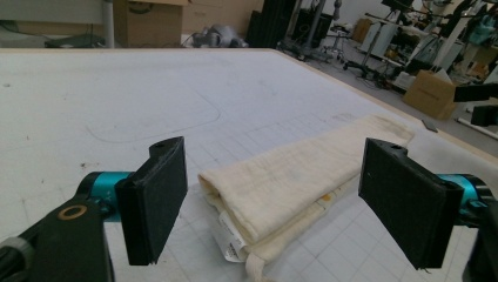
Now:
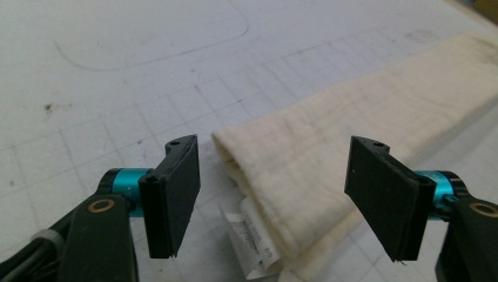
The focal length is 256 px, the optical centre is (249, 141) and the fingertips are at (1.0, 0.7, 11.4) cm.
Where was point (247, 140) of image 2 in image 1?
[221, 175]
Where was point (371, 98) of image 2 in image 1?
[306, 153]
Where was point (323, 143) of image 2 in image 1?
[273, 180]
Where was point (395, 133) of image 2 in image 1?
[322, 172]
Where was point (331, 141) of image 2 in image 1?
[279, 179]
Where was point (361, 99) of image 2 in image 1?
[298, 153]
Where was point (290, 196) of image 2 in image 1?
[252, 209]
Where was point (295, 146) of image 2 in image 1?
[254, 181]
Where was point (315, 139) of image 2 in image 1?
[267, 177]
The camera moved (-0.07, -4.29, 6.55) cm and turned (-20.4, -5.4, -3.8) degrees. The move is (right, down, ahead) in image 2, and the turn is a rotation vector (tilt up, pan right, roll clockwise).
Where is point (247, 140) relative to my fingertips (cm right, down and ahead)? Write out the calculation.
In image 1: (221, 175)
Lens distortion: small
With the camera's turn undone = (221, 175) rotated by (20.4, 5.4, 3.8) degrees = (246, 82)
Parallax in y = 82 − 140 = -58 px
Pixels from centre = 82 − 141 = -59 px
Depth = (focal length × move down − pixels from centre × move ahead) / parallax = (256 × (-4.29) − (-59) × 6.55) / (-58) = (-1098.24 − (-386.45)) / (-58) = -711.79 / (-58) = 12.3 cm
Right of the camera = (x − centre x) × depth / focal length = (247 − 249) × 12.3 / 256 = -0.1 cm
Down from the camera = (y − centre y) × depth / focal length = (140 − 141) × 12.3 / 256 = 0.0 cm
From the fingertips = (right, down, depth) − fingertips = (-0.1, 0.0, 12.3) − (1.0, 0.7, 11.4) = (-1.1, -0.7, 0.9) cm
Would closing now pinch that exact spot? maybe
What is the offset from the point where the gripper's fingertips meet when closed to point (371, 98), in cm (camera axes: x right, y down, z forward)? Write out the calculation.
In image 1: (306, 153)
Lens distortion: small
With the camera's turn undone = (306, 153) rotated by (20.4, 5.4, 3.8) degrees = (338, 63)
Parallax in y = 63 − 98 = -35 px
Pixels from centre = 63 − 141 = -78 px
Depth = (focal length × move down − pixels from centre × move ahead) / parallax = (256 × (-4.29) − (-78) × 6.55) / (-35) = (-1098.24 − (-510.9)) / (-35) = -587.34 / (-35) = 16.8 cm
Right of the camera = (x − centre x) × depth / focal length = (371 − 249) × 16.8 / 256 = 8.0 cm
Down from the camera = (y − centre y) × depth / focal length = (98 − 141) × 16.8 / 256 = -2.8 cm
From the fingertips = (right, down, depth) − fingertips = (8.0, -2.8, 16.8) − (1.0, 0.7, 11.4) = (7.0, -3.5, 5.4) cm
Would closing now pinch that exact spot? no
